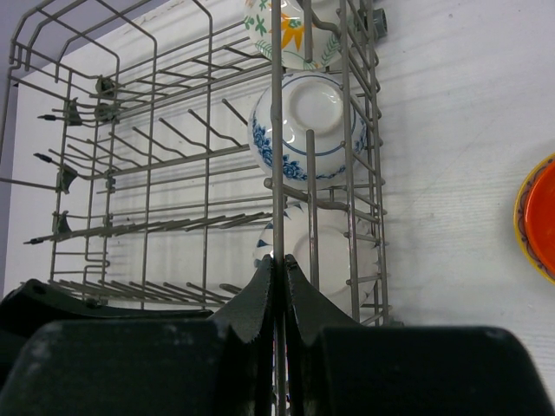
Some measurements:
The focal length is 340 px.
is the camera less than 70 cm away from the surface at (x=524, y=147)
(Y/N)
Y
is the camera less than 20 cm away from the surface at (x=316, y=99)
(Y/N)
N
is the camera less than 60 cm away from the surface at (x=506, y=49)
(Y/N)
Y
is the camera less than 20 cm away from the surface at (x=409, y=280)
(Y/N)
N
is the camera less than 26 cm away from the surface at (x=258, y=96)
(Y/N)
N
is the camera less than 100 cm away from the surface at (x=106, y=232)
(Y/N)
Y
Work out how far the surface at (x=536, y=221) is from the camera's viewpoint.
approximately 24.7 cm
